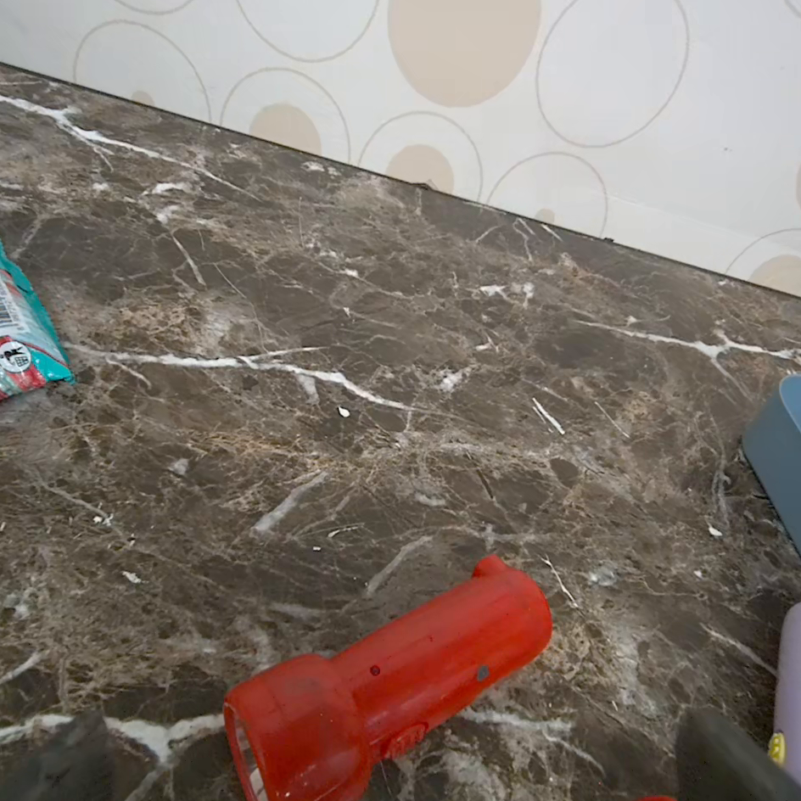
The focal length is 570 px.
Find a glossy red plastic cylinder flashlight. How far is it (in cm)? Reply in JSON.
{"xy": [318, 716], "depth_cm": 16.9}
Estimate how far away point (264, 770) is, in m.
0.158
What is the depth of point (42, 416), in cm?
25.1
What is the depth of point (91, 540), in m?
0.225
